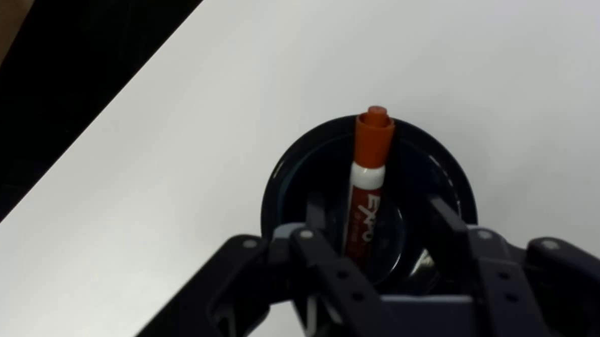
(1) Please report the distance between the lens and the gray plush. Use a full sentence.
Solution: This photo doesn't show any gray plush.
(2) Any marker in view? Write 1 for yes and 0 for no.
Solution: 1
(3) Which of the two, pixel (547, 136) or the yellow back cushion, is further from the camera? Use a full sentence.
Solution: The camera can't see the yellow back cushion from here.
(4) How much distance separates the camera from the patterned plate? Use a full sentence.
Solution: I don't see the patterned plate anywhere in the frame.
